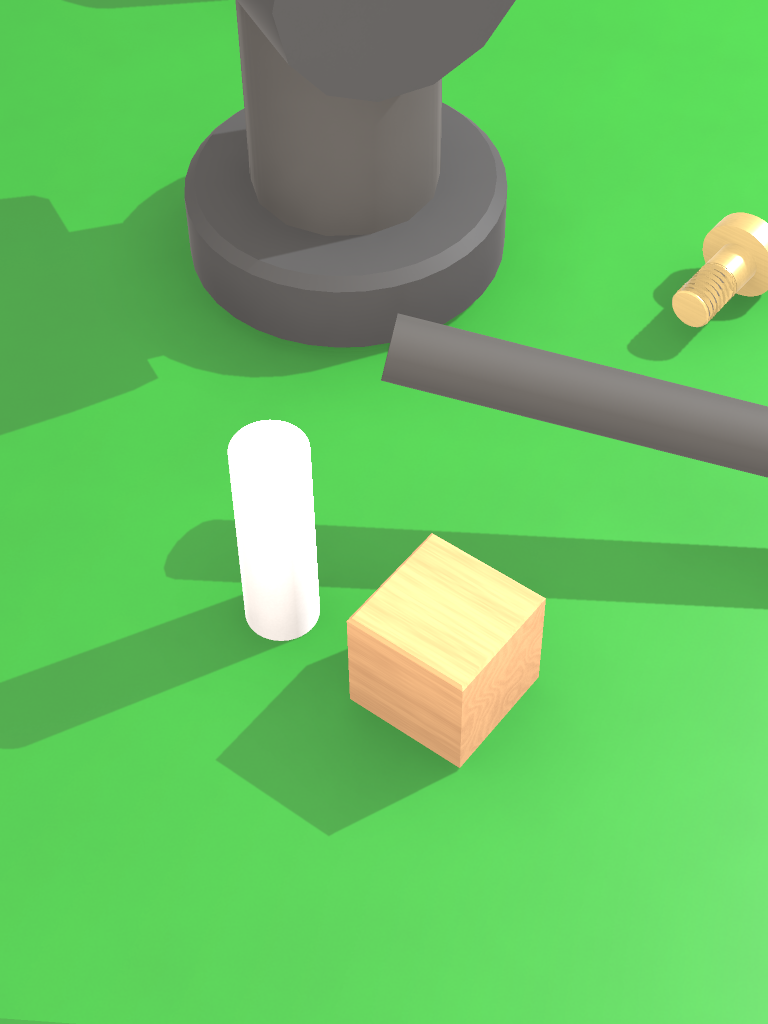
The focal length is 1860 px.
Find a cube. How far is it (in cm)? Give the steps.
Position in the image: (445, 648)
Endpoints: (394, 725), (493, 569)
Apparent size = √((493 − 394)² + (725 − 569)²) = 185 px
Actual size ≈ 5.7 cm
Depth = focal length × actual size / apparent size = 1860 × 5.7 / 185 = 57.3 cm
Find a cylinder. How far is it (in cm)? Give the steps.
Position in the image: (275, 528)
Endpoints: (236, 534), (314, 526)
Apparent size = √((314 − 236)² + (534 − 526)²) = 78 px
Actual size ≈ 2.3 cm
Depth = focal length × actual size / apparent size = 1860 × 2.3 / 78 = 54.8 cm
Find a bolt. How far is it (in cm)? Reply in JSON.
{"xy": [726, 269], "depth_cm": 67.1}
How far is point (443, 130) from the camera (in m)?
0.705
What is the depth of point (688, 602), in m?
0.601
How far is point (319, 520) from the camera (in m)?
0.626
